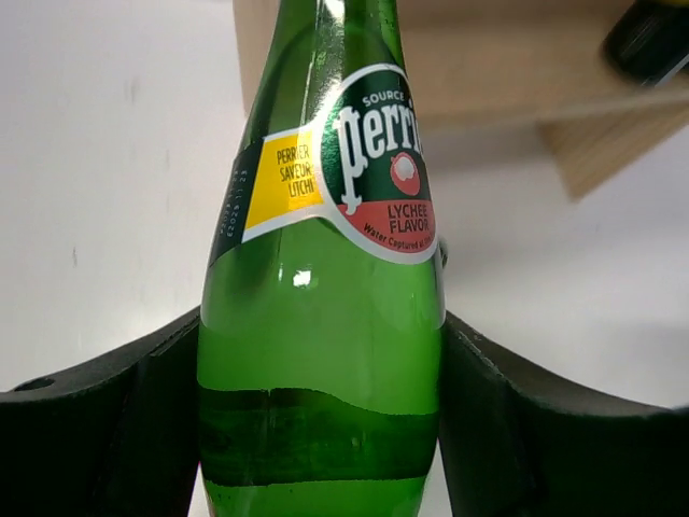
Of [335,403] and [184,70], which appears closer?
[335,403]

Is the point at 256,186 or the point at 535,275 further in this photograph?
the point at 535,275

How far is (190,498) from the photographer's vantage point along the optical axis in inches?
4.46

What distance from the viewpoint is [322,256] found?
90 millimetres

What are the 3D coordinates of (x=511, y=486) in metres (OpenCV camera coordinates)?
(0.029, 0.039, 0.072)

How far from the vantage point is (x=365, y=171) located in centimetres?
9.3

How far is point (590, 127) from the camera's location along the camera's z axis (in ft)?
1.610

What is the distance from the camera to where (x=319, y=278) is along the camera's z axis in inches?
3.55

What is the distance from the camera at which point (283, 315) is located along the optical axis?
0.090 meters

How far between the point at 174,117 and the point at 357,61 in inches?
18.39

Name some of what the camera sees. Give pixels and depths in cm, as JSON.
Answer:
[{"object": "bottle", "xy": [324, 270], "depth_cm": 9.0}]

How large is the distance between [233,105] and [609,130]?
1.439ft

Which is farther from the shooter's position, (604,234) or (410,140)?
(604,234)

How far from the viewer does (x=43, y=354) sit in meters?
0.395

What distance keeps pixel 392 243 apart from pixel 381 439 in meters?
0.044

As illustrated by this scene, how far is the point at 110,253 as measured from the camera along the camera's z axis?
435 millimetres

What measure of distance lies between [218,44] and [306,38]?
0.524 m

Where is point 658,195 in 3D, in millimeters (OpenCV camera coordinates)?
(431, -90, 569)
